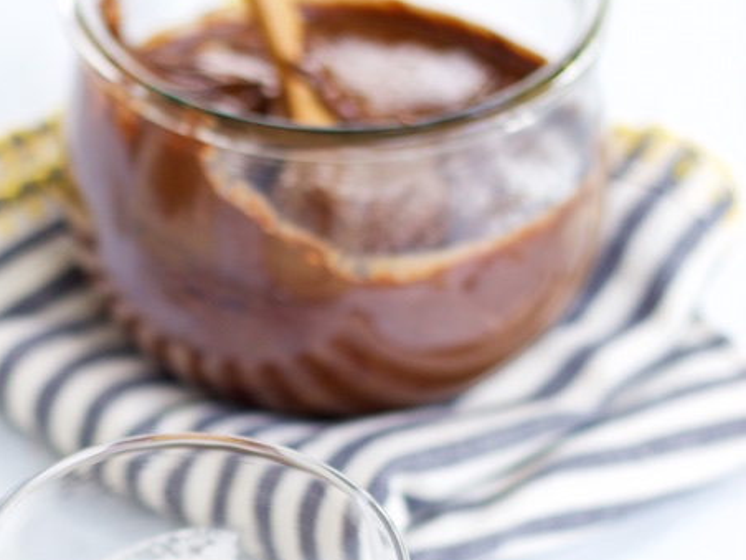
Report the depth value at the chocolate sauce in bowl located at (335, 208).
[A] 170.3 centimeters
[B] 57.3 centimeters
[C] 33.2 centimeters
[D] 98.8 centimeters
[B] 57.3 centimeters
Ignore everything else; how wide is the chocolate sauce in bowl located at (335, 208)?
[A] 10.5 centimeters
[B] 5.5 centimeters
[A] 10.5 centimeters
